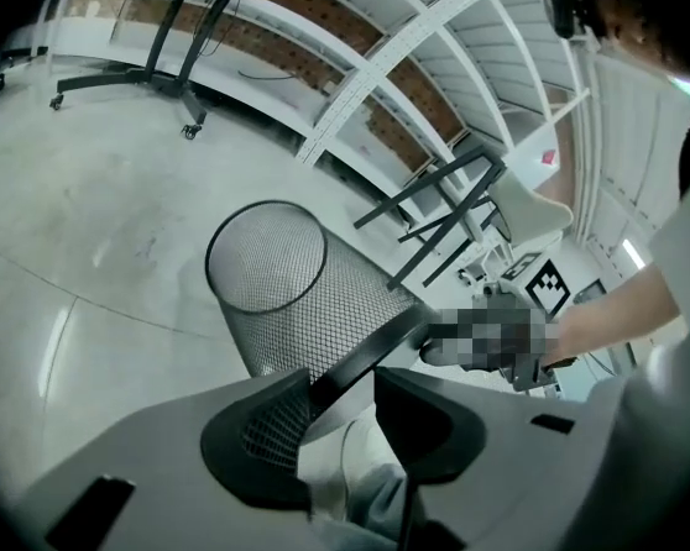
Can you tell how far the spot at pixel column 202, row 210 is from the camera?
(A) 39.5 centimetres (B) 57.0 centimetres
A
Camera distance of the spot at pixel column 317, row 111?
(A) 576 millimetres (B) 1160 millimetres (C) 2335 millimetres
B
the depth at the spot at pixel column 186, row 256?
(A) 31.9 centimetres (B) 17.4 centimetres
A
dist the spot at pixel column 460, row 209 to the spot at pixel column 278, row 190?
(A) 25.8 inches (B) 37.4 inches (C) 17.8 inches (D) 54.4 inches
A
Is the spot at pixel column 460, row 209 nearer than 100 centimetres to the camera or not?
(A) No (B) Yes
B
